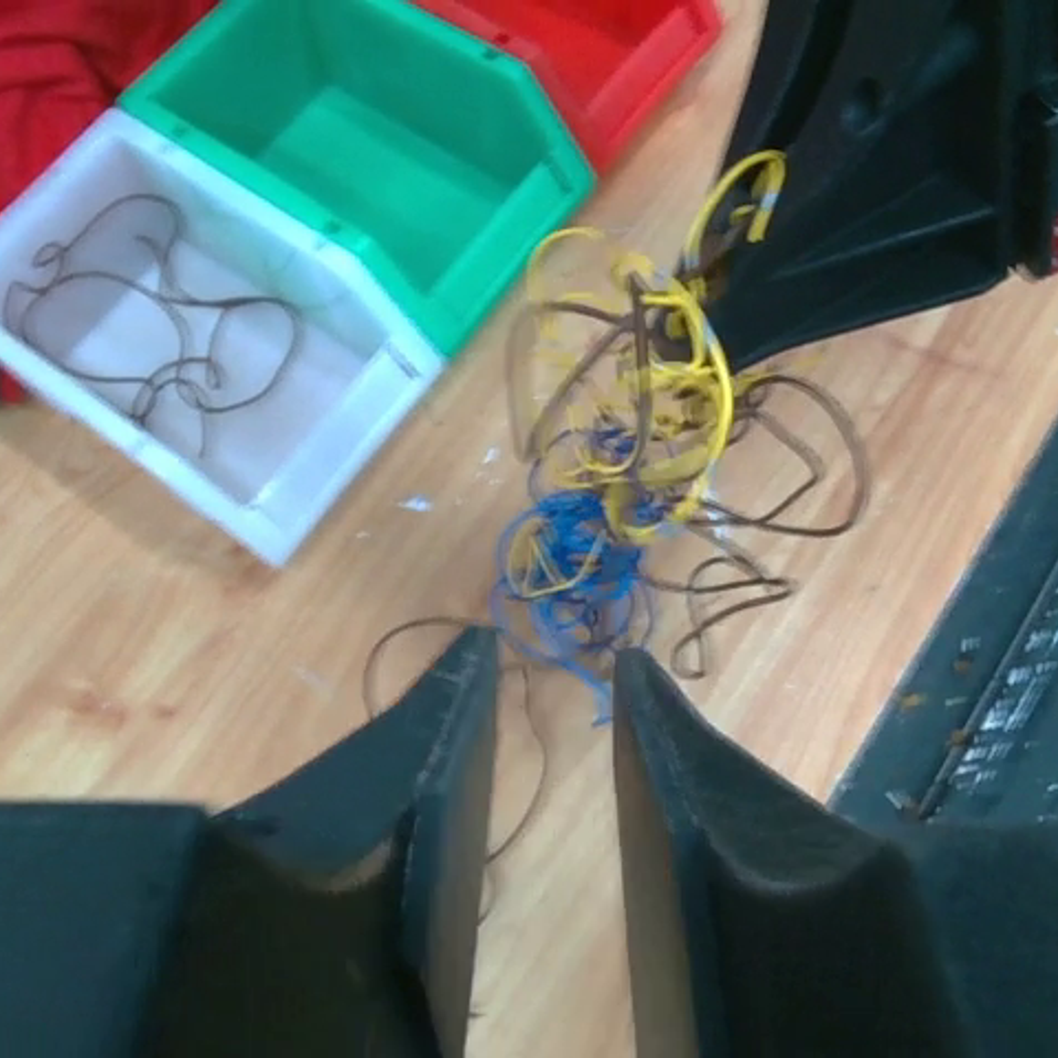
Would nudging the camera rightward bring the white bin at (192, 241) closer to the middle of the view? No.
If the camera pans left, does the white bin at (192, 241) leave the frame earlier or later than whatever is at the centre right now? Later.
